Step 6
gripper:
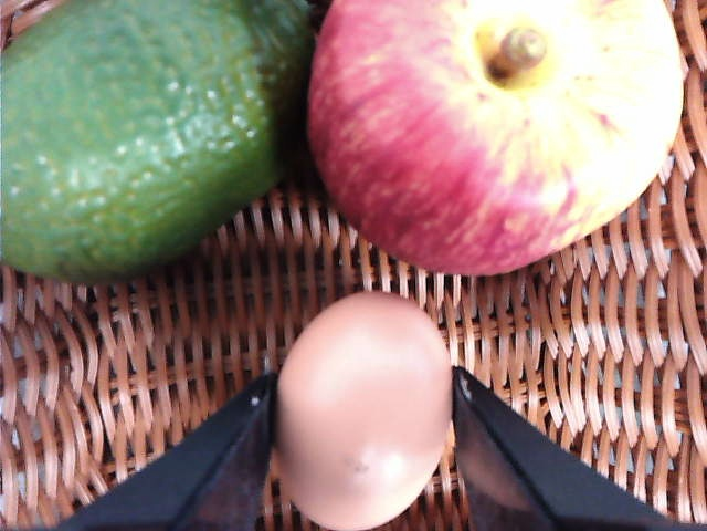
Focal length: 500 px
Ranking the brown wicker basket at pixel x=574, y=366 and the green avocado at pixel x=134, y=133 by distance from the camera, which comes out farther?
the brown wicker basket
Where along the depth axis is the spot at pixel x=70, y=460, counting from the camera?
0.130 meters
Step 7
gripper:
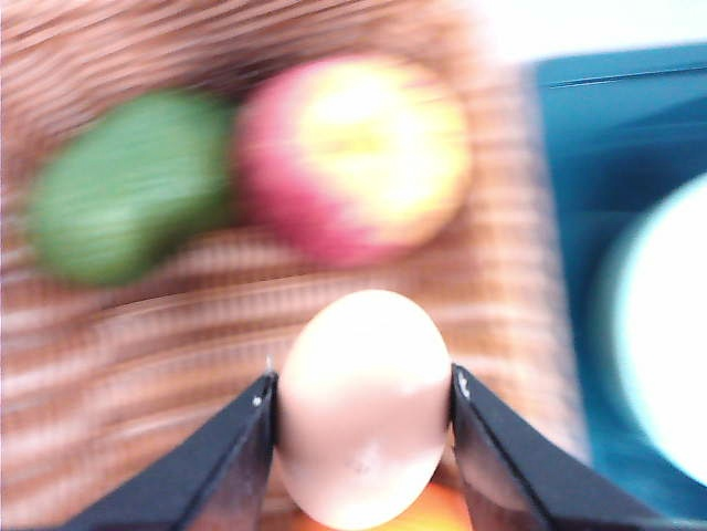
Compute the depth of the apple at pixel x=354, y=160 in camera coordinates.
0.155 meters
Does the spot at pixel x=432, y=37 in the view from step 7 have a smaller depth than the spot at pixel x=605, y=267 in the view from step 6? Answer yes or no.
no
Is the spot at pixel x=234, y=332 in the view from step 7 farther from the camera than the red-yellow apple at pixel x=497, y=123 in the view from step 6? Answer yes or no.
yes
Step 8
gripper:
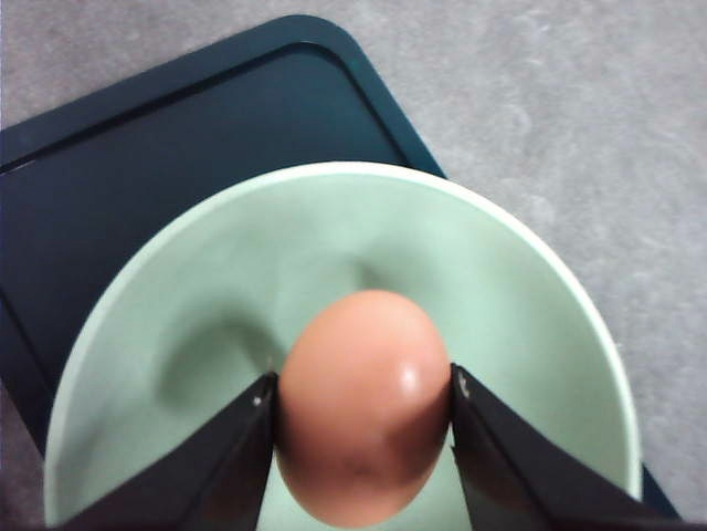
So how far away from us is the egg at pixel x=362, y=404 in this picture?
0.104 meters
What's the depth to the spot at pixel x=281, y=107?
0.194 meters
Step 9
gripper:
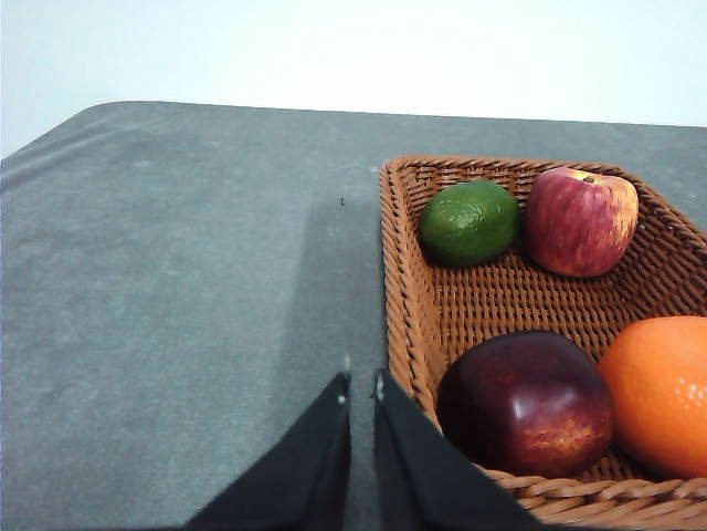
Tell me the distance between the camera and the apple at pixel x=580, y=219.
0.318 meters
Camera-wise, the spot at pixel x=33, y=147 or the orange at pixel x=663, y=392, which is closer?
the orange at pixel x=663, y=392
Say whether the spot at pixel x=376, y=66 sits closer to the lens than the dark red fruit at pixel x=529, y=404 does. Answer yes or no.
no
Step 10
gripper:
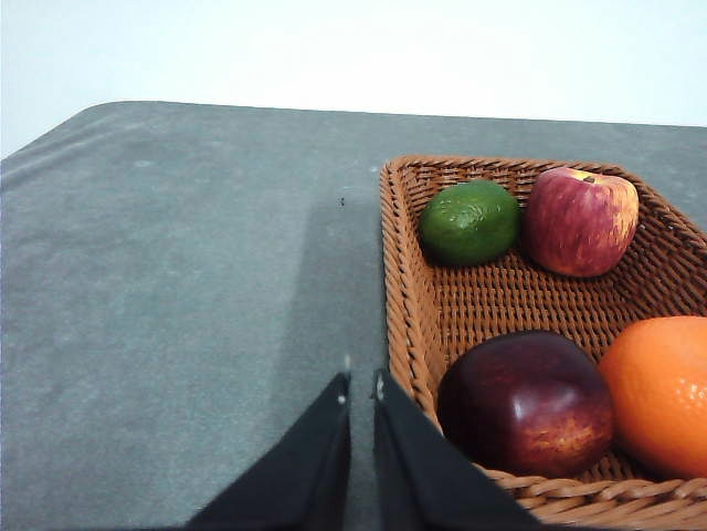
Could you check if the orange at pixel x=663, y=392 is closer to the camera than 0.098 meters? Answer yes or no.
no
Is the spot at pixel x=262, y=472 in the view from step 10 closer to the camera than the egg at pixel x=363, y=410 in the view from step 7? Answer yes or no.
yes
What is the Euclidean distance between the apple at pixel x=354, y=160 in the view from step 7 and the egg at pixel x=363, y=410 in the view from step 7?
0.082 meters
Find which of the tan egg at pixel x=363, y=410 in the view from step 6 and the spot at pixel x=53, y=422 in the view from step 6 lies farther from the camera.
the spot at pixel x=53, y=422 in the view from step 6
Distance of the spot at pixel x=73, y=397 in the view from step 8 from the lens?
0.109 meters
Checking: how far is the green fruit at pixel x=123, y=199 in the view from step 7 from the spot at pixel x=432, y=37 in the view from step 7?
0.120 meters
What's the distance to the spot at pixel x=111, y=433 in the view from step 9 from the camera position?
0.247 meters
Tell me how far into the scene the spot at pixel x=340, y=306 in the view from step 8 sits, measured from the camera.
0.117 meters
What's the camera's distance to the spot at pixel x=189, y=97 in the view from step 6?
0.092 meters
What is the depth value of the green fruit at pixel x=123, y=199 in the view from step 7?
0.160 meters
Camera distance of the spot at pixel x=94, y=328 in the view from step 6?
0.139 meters
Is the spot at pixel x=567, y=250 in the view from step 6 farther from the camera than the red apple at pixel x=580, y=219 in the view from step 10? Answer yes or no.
no
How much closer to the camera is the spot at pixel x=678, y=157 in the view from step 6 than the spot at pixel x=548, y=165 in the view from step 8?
0.104 meters
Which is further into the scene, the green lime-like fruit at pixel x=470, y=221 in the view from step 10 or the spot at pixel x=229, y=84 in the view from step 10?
the spot at pixel x=229, y=84 in the view from step 10
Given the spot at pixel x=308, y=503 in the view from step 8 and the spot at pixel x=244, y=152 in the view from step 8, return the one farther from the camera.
the spot at pixel x=244, y=152 in the view from step 8
